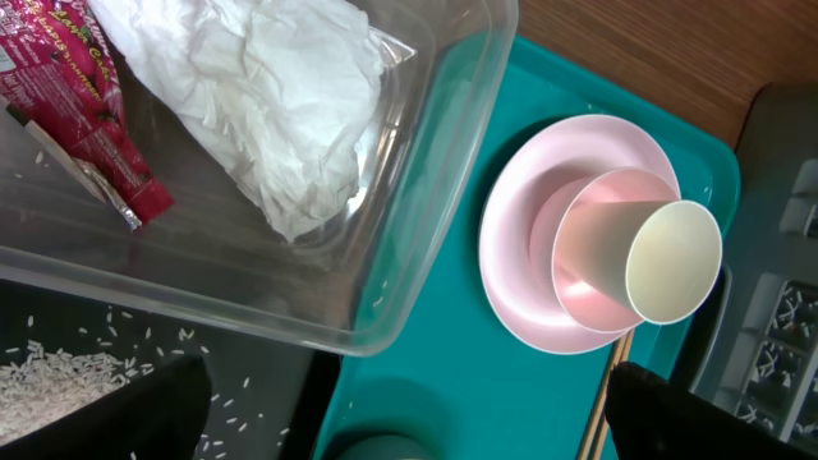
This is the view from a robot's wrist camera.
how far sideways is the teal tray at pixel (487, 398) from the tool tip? 6.4 cm right
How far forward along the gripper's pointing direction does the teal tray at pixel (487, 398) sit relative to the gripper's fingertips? around 17.5 cm
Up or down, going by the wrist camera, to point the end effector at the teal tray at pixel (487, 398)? down
